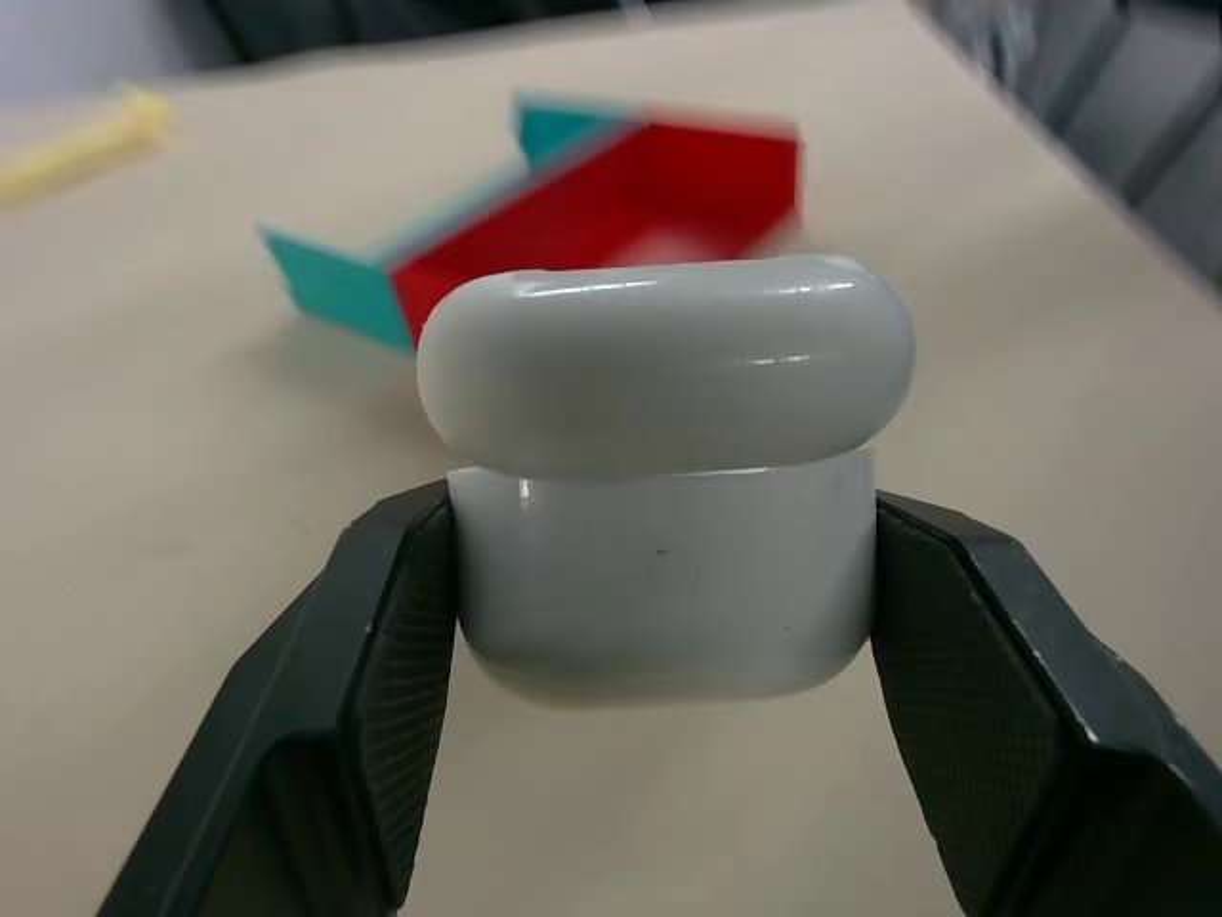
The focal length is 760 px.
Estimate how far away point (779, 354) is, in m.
0.076
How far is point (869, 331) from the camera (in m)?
0.078
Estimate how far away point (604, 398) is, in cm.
7.7
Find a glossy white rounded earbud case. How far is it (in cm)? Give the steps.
Pixel: (663, 514)
Edge pixels: (661, 268), (685, 697)
Span in the image = √((685 − 661)² + (697 − 268)²) = 430 px
True span ≈ 4.8 cm
Depth = focal length × true span / span in the image = 760 × 4.8 / 430 = 8.5 cm
